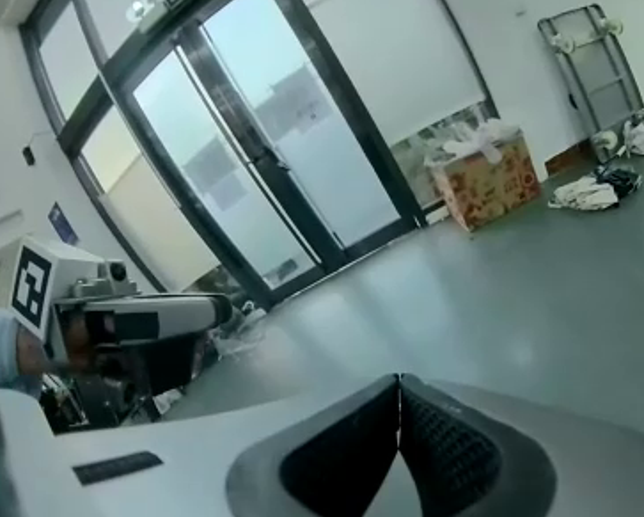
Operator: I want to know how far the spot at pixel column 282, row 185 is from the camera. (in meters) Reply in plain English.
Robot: 2.10 m, roughly.
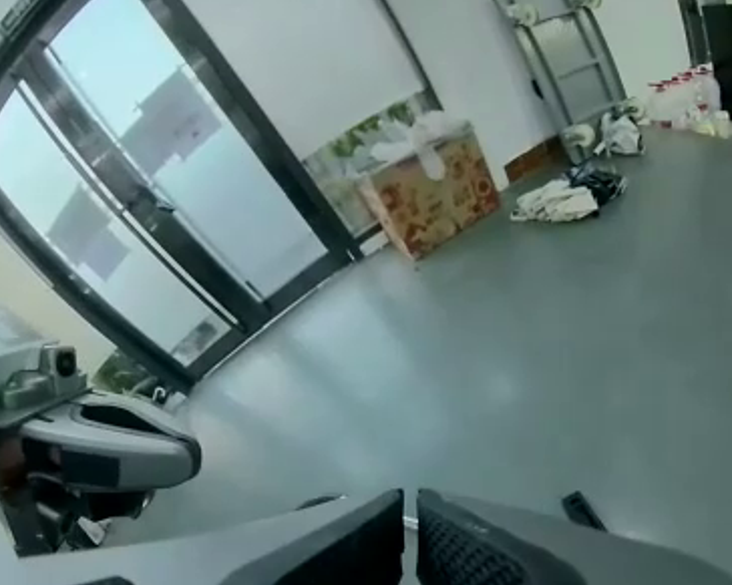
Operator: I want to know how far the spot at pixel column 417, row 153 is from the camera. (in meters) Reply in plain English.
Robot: 1.40 m, roughly.
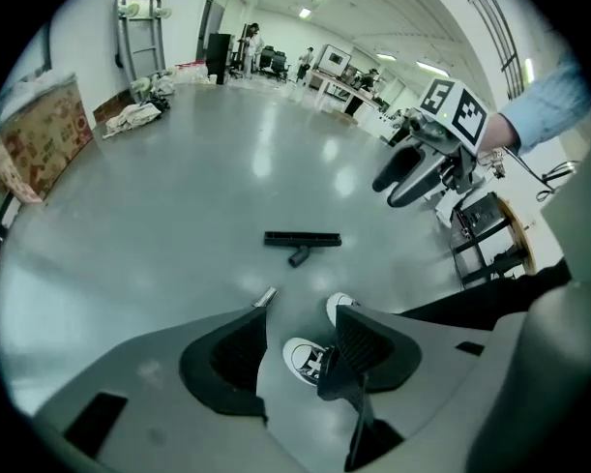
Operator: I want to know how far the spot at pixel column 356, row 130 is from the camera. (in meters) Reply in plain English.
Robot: 1.66 m, roughly.
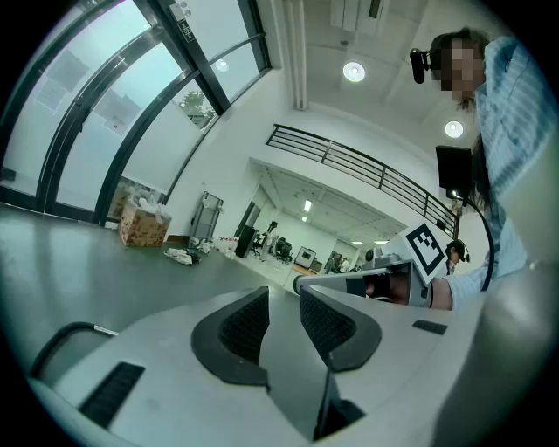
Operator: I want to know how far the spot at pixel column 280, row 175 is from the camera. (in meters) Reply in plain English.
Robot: 3.88 m, roughly.
